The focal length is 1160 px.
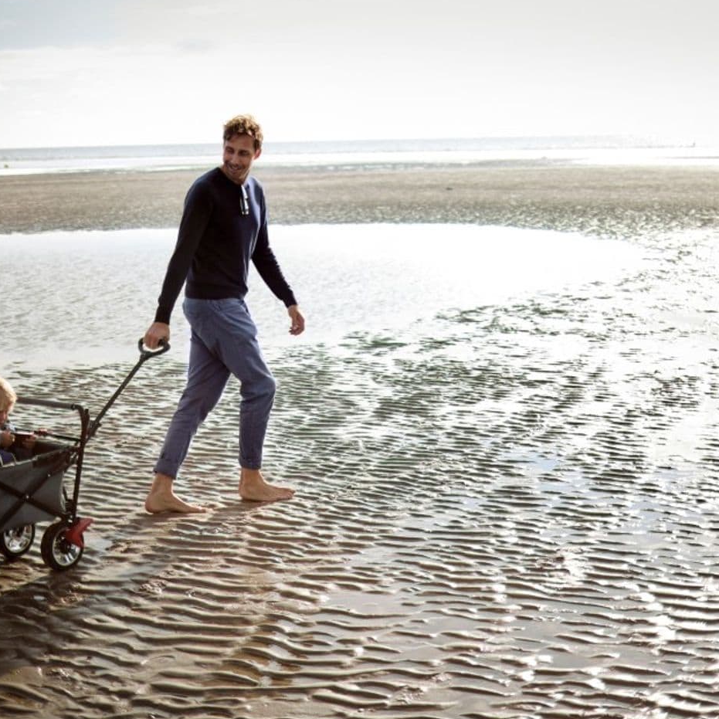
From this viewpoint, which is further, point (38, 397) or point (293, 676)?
point (38, 397)

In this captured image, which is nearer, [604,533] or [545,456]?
[604,533]

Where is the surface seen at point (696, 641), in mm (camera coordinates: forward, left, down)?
(4705, -1372, 1146)

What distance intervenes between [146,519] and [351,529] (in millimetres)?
1150

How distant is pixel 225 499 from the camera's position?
680cm

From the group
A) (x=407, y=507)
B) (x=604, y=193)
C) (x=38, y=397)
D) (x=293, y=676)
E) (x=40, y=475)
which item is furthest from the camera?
(x=604, y=193)

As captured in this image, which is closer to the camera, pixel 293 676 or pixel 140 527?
pixel 293 676

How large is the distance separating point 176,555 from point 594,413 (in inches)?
160

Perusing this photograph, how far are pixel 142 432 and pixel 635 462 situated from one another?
3.50 m

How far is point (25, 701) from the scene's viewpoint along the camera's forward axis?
420 cm

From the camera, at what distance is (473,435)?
8200 millimetres

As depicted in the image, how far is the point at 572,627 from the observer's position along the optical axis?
4.85 meters

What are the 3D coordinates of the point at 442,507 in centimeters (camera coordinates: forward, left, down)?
(659, -47, 84)

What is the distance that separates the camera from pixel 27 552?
5800mm

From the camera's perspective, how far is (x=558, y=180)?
2076 inches

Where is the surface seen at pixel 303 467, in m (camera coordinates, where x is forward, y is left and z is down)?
(7.48, 0.36, 0.70)

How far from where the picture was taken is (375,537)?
6082 millimetres

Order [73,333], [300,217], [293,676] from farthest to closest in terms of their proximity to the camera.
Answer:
[300,217]
[73,333]
[293,676]

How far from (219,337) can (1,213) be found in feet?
104

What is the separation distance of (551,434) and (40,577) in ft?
13.0

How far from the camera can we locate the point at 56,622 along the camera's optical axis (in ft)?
16.2

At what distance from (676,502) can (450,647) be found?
246 centimetres

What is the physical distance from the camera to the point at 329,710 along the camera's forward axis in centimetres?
414
